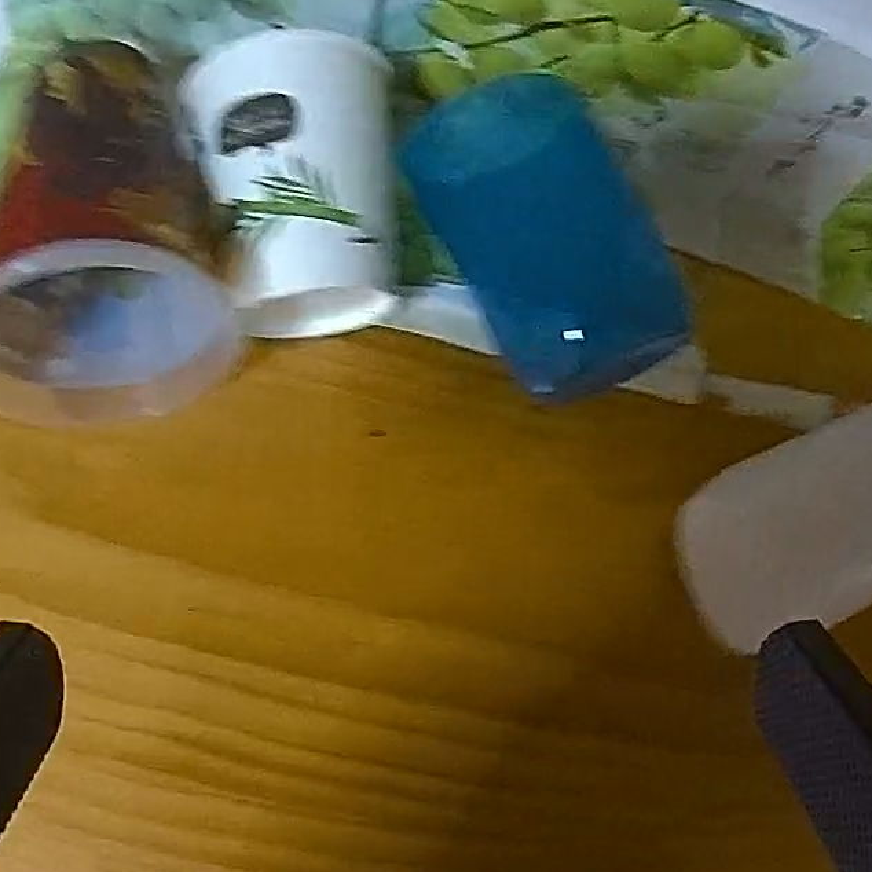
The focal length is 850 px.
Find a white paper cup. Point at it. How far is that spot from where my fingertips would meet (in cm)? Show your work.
Where the fingertips would meet: pixel (397, 609), depth ≈ 13.1 cm
White paper cup: pixel (286, 113), depth ≈ 24.5 cm
Forward = object depth − fingertip depth = 24.5 − 13.1 = 11.4 cm
Right of the fingertips ≈ -3.4 cm
Down from the fingertips ≈ -11.8 cm
Total distance = √(forward² + right² + down²) = √(11.4² + (-3.4)² + (-11.8)²) = 16.8 cm
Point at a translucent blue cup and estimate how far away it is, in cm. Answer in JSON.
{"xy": [553, 242], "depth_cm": 26.0}
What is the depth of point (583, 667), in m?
0.266
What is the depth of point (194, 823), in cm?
23.0
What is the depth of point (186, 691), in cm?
24.5
